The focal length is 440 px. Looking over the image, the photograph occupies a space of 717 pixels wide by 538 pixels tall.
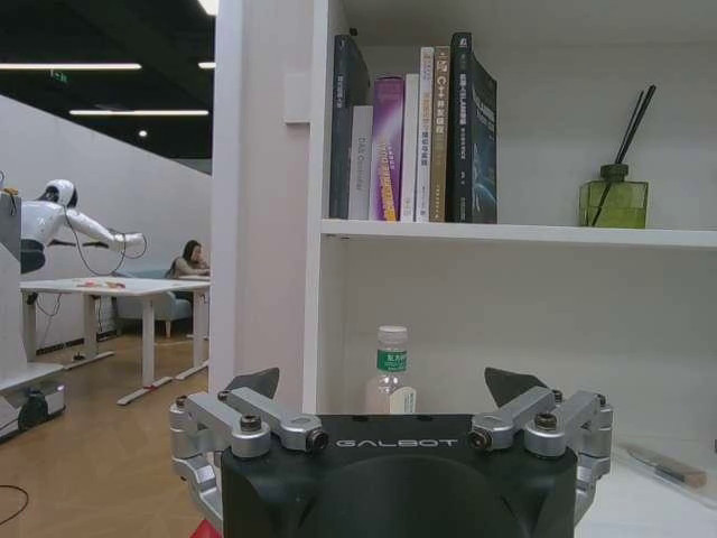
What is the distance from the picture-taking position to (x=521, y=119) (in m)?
0.76

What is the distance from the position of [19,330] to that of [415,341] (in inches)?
102.49

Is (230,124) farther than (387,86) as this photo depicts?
Yes

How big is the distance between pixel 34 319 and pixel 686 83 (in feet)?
13.21

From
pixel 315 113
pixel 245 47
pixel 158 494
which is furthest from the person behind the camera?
pixel 158 494

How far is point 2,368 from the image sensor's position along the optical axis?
233.3 cm

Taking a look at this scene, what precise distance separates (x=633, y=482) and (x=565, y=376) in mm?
199

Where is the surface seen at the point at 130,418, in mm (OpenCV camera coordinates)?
(-1391, 868, 2656)

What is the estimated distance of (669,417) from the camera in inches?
29.68

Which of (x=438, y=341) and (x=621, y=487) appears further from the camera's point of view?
(x=438, y=341)

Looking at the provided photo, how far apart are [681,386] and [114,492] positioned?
2.09 metres

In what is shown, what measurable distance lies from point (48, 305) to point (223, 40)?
427.7 centimetres

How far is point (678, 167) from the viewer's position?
0.73m

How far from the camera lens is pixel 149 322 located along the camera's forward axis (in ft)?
7.75

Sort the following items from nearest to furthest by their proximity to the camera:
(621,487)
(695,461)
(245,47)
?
(621,487) < (695,461) < (245,47)

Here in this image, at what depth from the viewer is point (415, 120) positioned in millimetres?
602

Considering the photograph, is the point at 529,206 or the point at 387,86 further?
the point at 529,206

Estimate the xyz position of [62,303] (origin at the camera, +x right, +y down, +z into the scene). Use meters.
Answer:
(-2.745, 0.256, 4.034)

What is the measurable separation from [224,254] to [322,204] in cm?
34.3

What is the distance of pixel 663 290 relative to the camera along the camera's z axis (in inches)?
29.33

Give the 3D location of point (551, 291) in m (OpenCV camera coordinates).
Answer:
(0.334, 0.029, 0.767)

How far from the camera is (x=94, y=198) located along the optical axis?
15.104 feet

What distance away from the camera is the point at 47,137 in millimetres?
4058
